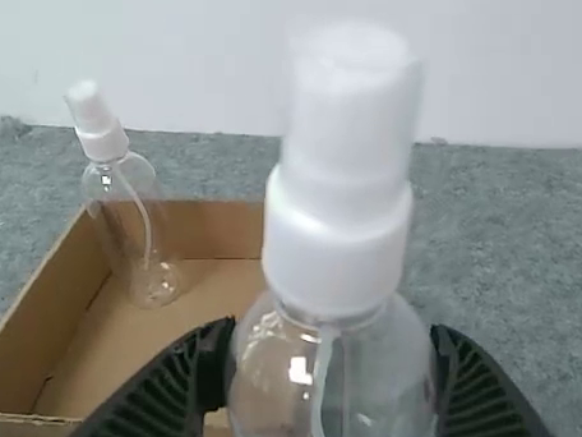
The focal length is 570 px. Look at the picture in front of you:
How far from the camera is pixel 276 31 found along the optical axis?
0.45 m

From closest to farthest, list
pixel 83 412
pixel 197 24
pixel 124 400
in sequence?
pixel 124 400 < pixel 83 412 < pixel 197 24

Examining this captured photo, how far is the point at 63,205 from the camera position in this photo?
18.20 inches

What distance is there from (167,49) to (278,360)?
421mm

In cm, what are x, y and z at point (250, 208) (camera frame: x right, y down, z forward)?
(-2.5, -0.6, 35.7)

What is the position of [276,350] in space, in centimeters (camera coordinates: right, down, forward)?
(-0.3, 2.5, 11.1)

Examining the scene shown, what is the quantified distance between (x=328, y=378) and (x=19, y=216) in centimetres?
41.1

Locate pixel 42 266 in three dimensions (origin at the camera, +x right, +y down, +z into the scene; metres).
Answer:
(-0.136, 0.026, 0.325)

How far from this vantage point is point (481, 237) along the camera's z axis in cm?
37.5

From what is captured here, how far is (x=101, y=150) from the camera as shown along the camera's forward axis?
0.30 meters

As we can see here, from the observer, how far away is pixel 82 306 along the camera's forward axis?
1.181 ft

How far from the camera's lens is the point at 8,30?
1.685 ft

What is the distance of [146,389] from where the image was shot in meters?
0.10

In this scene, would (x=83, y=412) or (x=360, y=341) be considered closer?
(x=360, y=341)

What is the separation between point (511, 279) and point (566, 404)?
0.09 metres

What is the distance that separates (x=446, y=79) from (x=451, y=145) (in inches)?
2.19

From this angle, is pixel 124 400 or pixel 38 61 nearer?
pixel 124 400

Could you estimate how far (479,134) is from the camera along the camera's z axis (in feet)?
1.49

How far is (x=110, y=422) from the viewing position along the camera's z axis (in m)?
0.09

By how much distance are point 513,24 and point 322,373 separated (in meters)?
0.36

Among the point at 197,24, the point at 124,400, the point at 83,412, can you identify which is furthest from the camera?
the point at 197,24

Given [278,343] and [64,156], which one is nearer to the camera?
[278,343]

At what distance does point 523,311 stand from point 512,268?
34 mm
